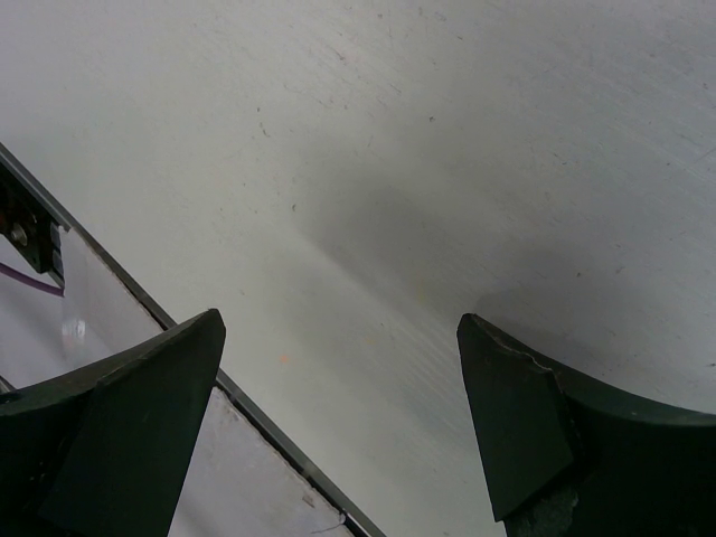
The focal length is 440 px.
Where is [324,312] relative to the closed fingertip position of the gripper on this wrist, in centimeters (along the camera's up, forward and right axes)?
(0.0, 4.8, -0.9)

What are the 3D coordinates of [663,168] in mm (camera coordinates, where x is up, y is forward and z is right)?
(27, 107, 76)

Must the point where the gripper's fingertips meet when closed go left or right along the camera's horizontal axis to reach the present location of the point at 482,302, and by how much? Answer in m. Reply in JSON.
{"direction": "right", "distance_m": 0.049}

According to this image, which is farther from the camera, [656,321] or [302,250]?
[302,250]

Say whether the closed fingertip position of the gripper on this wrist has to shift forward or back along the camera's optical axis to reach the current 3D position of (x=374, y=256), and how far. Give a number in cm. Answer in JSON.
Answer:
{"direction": "forward", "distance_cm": 2.0}

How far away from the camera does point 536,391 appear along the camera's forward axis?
0.294 feet

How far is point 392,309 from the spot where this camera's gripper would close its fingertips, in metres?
0.032

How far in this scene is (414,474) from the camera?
0.671ft

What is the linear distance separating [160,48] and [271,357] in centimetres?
15.6

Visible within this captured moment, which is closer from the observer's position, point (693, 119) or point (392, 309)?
point (693, 119)

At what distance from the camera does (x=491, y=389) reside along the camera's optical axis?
117 millimetres

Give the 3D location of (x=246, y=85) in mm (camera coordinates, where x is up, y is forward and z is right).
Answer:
(75, 173, -44)

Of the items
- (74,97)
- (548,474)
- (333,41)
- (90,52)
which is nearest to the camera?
(548,474)

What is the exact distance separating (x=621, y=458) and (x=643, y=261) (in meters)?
0.075

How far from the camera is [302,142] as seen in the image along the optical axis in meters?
0.168

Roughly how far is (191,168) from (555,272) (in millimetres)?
170

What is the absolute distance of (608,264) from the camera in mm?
123

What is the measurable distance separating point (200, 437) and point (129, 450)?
255 millimetres

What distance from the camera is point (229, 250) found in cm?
22.0

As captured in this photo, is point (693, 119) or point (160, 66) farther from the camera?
point (160, 66)

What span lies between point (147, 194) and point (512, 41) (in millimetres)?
205

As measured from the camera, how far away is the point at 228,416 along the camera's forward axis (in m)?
0.278

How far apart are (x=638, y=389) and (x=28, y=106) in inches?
14.54

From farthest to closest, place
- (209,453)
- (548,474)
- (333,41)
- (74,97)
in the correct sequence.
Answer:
(209,453)
(74,97)
(333,41)
(548,474)

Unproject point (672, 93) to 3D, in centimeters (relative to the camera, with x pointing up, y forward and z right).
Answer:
(4.2, 10.1, 7.3)

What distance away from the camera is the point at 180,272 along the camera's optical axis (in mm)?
254

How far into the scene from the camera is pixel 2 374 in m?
0.699
